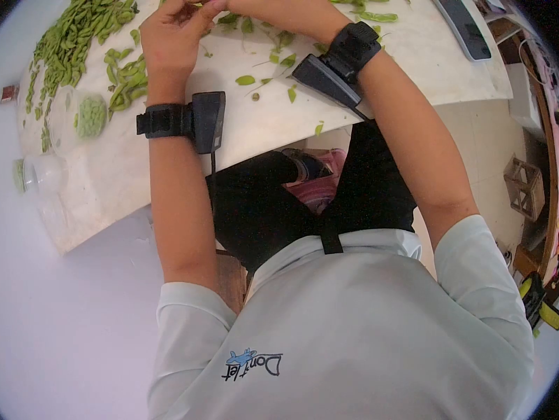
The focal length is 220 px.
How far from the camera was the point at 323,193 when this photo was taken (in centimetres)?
54.5

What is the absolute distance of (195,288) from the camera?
0.23 m

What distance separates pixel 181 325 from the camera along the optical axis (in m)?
0.19

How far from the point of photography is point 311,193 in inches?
21.38

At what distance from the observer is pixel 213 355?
0.18 m

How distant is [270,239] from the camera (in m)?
0.46

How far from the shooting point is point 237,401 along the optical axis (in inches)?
5.40

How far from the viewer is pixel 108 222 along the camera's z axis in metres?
0.32

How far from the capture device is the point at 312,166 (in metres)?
0.66
